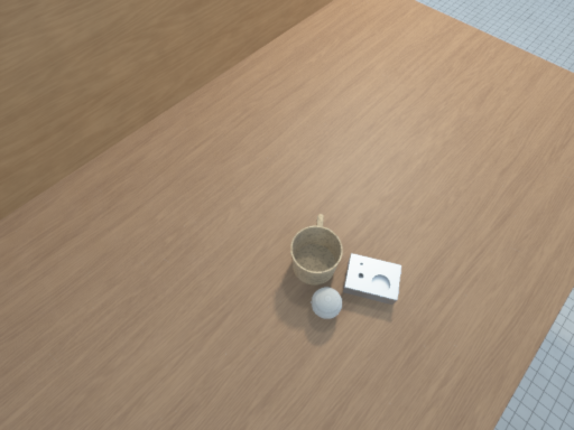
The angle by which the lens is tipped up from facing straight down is 29 degrees.
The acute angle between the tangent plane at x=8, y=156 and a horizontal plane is 90 degrees.
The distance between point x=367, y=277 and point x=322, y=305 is 8.2 centimetres.
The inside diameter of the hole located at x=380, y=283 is 2.7 centimetres.
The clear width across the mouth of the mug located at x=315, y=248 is 6.8 centimetres.
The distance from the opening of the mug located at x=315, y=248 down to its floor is 5.2 centimetres.
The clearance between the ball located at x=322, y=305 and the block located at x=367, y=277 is 1.3 centimetres.
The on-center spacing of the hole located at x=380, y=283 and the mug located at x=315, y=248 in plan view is 10.0 centimetres.
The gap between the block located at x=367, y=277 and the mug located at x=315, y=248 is 1.6 centimetres.
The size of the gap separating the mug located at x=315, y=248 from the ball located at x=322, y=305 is 1.2 centimetres.
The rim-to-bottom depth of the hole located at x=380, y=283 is 0.7 centimetres.
